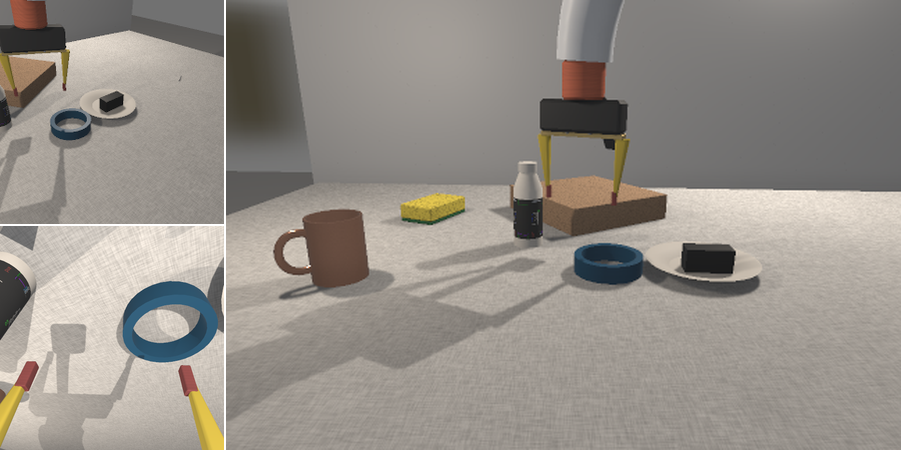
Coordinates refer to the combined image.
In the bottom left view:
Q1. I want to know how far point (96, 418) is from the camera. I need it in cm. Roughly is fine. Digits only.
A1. 42

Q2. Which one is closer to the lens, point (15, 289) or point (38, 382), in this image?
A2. point (15, 289)

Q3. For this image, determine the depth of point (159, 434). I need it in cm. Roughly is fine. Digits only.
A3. 48

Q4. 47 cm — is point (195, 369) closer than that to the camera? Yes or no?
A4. Yes

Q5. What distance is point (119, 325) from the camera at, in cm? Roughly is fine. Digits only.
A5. 21

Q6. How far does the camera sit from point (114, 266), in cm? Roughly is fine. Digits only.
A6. 16

